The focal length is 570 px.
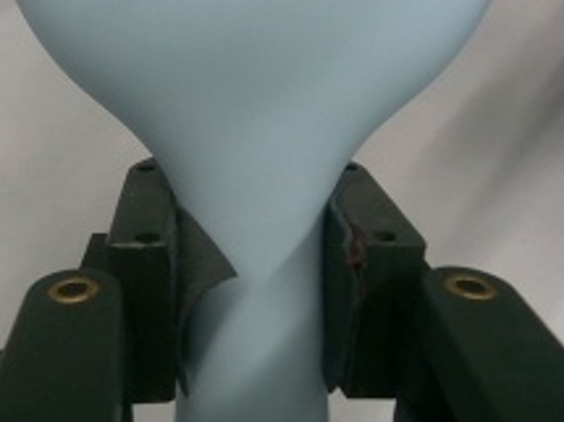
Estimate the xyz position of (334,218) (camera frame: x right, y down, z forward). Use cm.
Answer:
(0.8, 0.1, 9.0)

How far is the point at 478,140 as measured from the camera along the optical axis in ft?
0.64

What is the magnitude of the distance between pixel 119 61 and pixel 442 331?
0.171 feet

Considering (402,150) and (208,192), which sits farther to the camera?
(402,150)

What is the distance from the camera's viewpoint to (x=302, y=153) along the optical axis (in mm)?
82

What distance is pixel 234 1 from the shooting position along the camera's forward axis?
2.67 inches

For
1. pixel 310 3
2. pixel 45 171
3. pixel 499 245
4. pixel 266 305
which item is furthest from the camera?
pixel 499 245

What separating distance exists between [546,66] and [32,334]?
0.20 metres

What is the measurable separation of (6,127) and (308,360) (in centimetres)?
12.3

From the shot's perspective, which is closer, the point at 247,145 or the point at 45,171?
the point at 247,145

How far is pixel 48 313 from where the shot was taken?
6.6 centimetres

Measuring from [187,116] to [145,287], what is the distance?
0.078ft

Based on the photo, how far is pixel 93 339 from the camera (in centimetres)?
6.2

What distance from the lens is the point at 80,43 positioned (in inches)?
2.82

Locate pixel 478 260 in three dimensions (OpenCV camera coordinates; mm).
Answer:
(59, 15, 181)

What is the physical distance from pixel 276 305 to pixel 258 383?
13mm

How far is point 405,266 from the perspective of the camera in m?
0.08

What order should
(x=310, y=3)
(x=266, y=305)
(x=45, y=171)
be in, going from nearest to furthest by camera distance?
(x=310, y=3)
(x=266, y=305)
(x=45, y=171)

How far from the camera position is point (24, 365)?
0.06m

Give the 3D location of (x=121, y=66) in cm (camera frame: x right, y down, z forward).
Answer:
(-2.1, -1.9, 7.3)

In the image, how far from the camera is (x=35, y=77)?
0.17 metres

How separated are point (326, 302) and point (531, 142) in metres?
0.14

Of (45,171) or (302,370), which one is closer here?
(302,370)
